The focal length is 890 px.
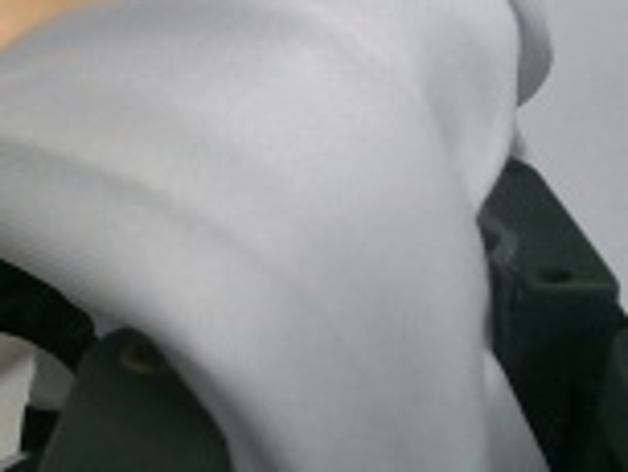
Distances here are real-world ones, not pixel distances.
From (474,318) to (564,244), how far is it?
1.6 centimetres

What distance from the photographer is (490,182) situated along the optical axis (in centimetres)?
11.0

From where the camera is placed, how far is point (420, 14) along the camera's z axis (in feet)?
0.35

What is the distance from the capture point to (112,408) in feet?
0.24

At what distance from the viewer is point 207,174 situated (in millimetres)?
80

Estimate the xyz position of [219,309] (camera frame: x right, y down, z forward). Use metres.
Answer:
(-0.008, 0.006, 0.073)

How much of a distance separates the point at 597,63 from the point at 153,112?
42.7 centimetres

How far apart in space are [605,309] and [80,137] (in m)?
0.06

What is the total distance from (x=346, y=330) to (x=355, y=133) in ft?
0.07

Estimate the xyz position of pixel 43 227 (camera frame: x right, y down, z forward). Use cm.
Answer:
(-2.4, -0.1, 8.0)

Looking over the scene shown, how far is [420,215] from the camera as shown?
0.291 feet

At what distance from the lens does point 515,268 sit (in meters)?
0.10

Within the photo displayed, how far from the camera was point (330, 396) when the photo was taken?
0.07 metres

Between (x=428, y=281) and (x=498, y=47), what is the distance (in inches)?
1.77

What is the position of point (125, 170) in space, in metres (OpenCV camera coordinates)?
(-0.017, -0.006, 0.080)

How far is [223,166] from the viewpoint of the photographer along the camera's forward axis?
0.08m

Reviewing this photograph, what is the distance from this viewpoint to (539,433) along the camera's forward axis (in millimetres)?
93
